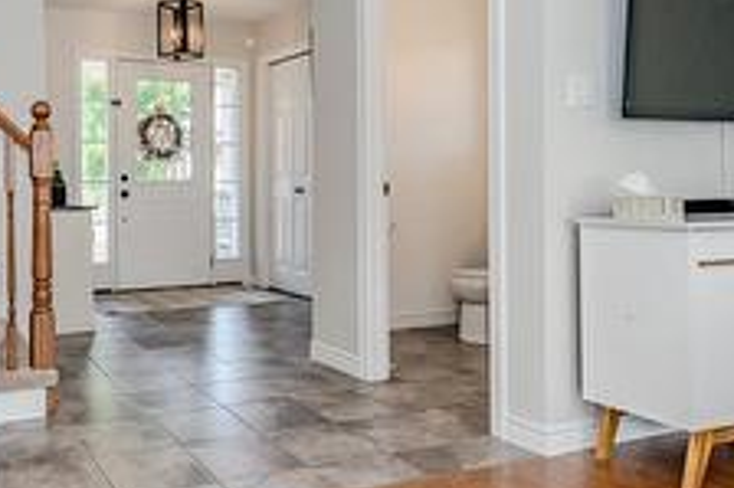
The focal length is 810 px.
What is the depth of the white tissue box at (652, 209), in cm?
260.8
